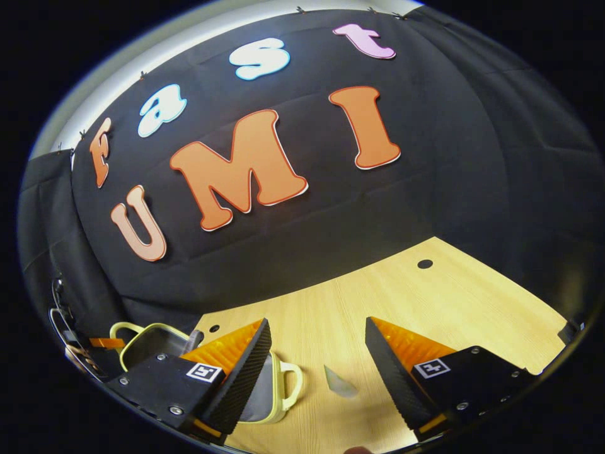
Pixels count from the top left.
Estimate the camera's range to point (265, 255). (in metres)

around 0.654 m

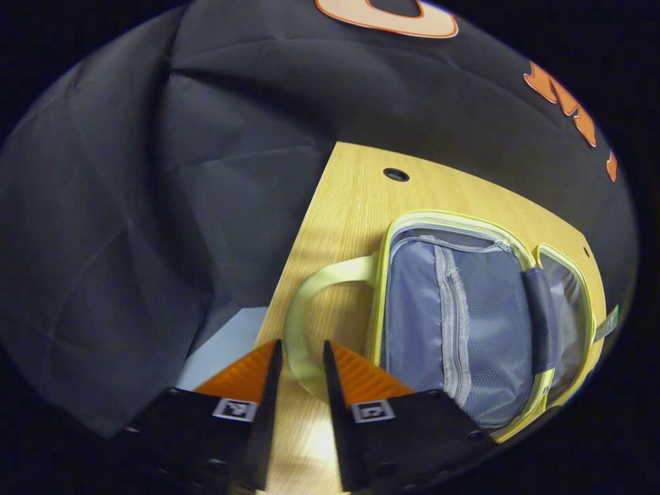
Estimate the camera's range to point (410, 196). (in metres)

around 0.326 m

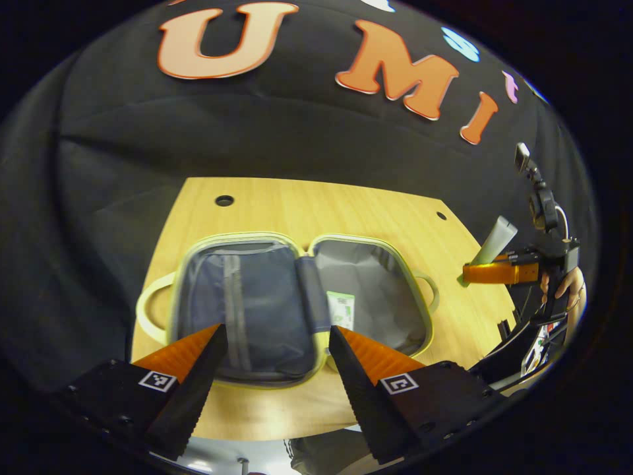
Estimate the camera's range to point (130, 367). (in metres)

around 0.047 m

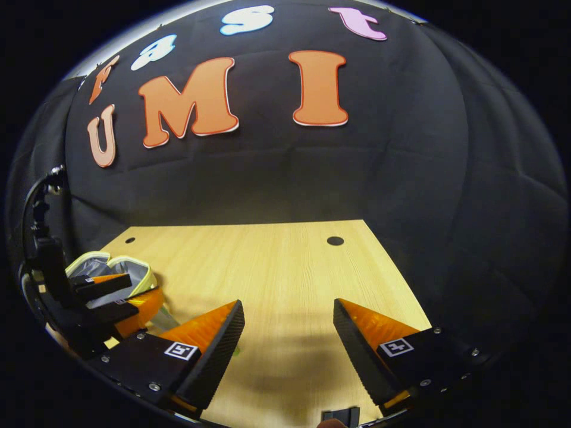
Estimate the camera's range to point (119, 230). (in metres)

around 0.715 m

